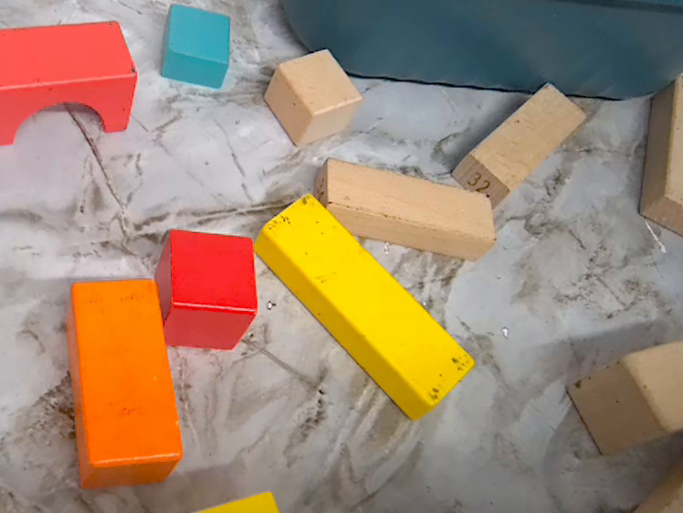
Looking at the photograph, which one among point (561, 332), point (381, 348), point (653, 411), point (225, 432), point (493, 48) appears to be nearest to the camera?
point (225, 432)

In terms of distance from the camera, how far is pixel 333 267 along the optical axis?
243 millimetres

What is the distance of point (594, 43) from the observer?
0.348 meters

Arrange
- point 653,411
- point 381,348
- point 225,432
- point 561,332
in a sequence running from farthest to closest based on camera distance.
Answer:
point 561,332 → point 653,411 → point 381,348 → point 225,432

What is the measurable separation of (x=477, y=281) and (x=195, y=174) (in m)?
0.126

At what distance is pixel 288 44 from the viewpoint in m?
0.319

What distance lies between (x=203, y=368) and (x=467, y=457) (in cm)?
10.3

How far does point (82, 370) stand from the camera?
6.50 inches

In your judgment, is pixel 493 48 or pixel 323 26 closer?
pixel 323 26

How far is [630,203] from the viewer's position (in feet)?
1.184

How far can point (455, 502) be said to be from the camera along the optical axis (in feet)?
0.771

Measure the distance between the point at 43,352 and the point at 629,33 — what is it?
29.6 centimetres

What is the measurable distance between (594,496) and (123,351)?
0.188m

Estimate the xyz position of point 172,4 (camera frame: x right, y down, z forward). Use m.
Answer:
(-0.081, -0.111, 0.300)

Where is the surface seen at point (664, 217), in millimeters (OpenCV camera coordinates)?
(140, -13, 357)

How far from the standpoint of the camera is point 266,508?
17.4cm

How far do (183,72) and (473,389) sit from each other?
0.171 metres

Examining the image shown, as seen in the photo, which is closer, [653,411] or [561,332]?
[653,411]

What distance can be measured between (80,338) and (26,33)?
4.61 inches

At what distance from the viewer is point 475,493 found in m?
0.241

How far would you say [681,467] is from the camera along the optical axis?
28.1 centimetres

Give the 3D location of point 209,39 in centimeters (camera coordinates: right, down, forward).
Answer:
(-5.8, -8.7, 27.7)
